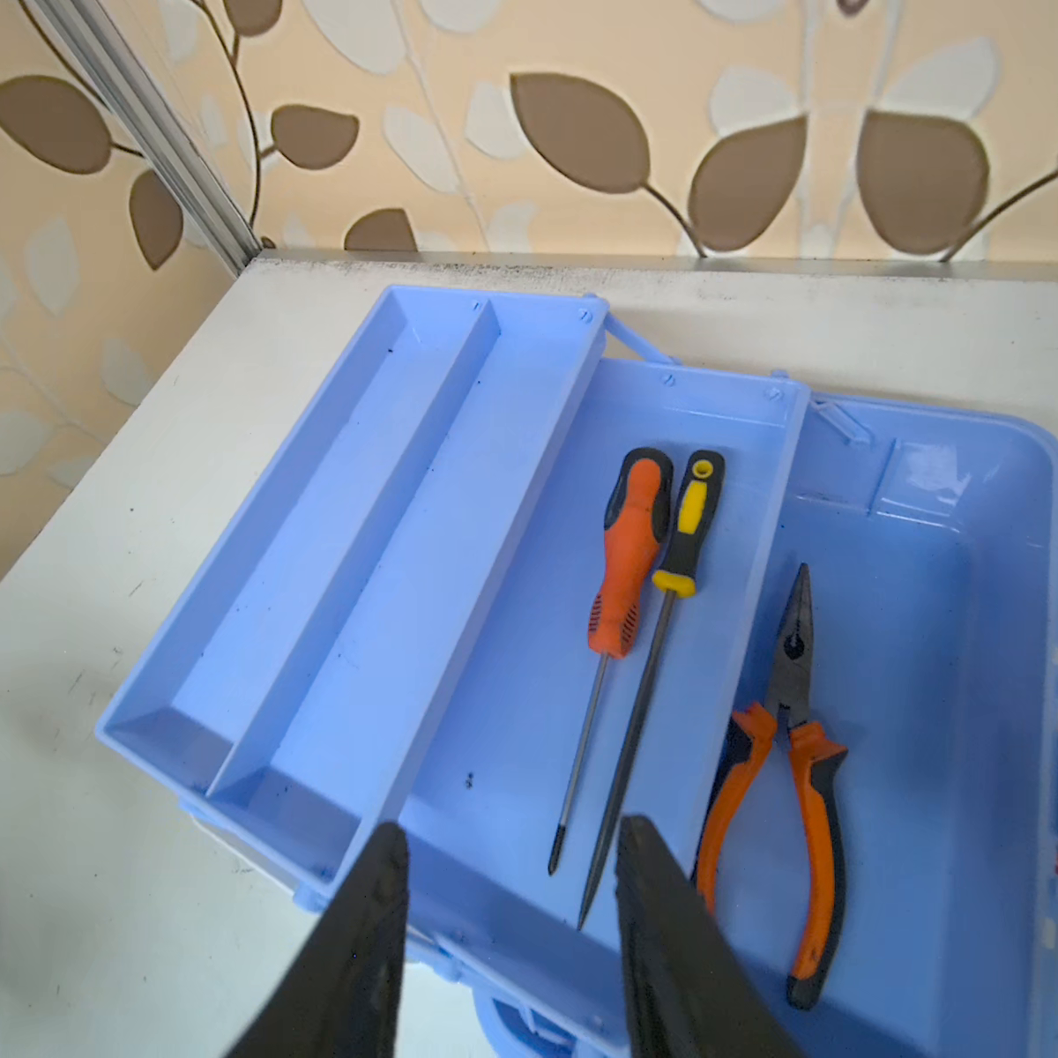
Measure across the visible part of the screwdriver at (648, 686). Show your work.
Real size ~ 15.9 cm
Endpoints: (600, 881), (708, 449)
Size in pixels = sqrt((708 - 600)**2 + (881 - 449)**2) = 445 px
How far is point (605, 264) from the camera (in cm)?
48.6
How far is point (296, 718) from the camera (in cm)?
21.9
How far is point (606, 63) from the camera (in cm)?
38.7
